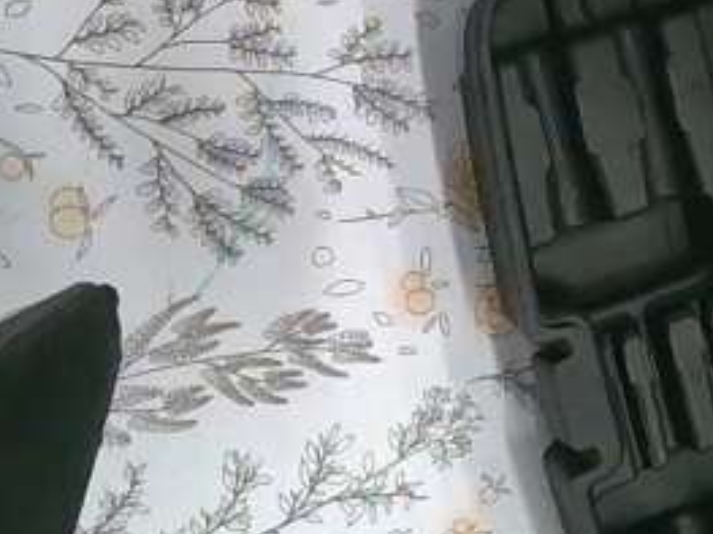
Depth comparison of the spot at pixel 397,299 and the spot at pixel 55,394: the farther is the spot at pixel 397,299.
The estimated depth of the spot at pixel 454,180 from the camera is 309 millimeters.
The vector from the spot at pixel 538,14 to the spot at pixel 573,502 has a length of 137 millimeters.
